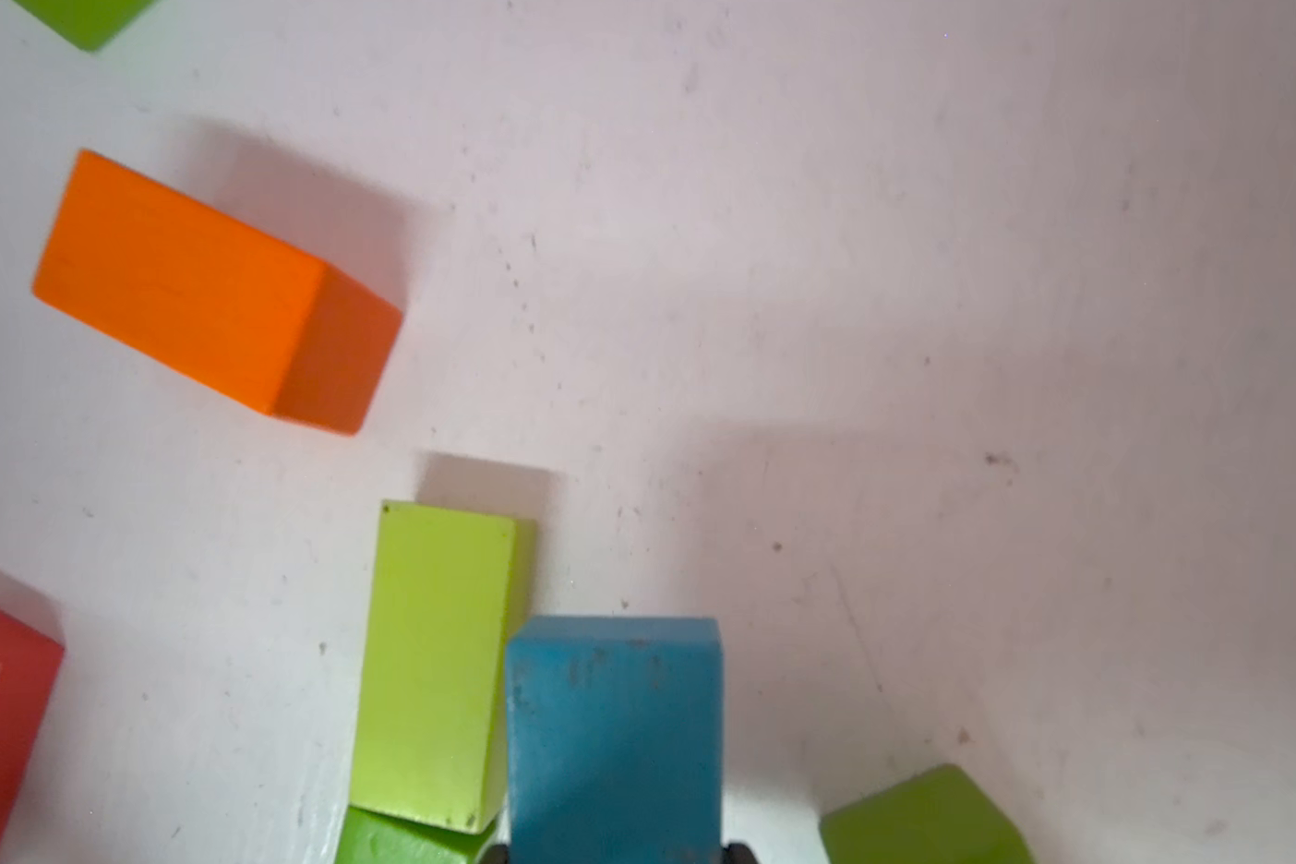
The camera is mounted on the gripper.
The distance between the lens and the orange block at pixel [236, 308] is 11.5 centimetres.
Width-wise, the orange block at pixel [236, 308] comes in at 2.8 centimetres.
